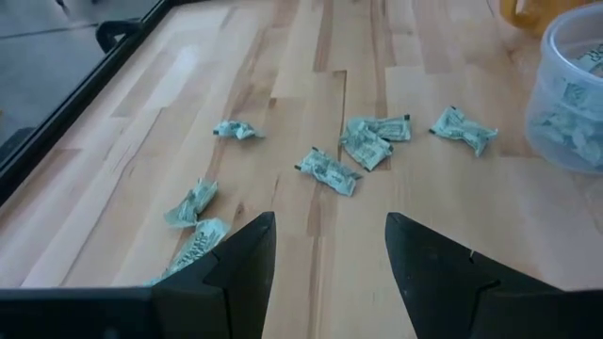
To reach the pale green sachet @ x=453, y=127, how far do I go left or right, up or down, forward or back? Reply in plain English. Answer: Shift 122 mm to the right, 1 mm up and 170 mm forward.
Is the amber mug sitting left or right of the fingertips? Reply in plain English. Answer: That's right.
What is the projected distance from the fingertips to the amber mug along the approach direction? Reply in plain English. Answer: 264 mm along the approach axis.
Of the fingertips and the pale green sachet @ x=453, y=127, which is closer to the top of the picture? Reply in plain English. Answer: The pale green sachet @ x=453, y=127 is closer to the top edge than the fingertips.
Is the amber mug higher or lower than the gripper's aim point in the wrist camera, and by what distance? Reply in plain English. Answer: Jog 99 mm up.
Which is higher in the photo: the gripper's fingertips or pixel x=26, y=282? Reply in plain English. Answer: In the photo, the gripper's fingertips appear higher than pixel x=26, y=282.
